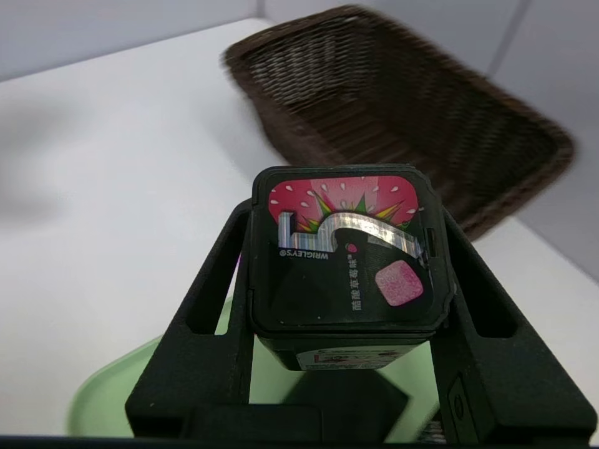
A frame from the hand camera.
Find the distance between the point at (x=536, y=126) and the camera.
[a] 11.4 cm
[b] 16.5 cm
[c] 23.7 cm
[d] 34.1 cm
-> [d]
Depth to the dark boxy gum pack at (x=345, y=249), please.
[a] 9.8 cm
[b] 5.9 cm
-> [a]
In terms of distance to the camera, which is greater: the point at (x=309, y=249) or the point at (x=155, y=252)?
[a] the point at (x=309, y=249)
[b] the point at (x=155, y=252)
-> [b]
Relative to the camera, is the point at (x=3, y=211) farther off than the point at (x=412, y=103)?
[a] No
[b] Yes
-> [a]
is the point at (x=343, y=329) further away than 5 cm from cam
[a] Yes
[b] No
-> [a]
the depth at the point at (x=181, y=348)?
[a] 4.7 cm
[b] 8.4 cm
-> [b]
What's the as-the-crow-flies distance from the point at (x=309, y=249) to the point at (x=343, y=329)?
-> 2.1 cm.
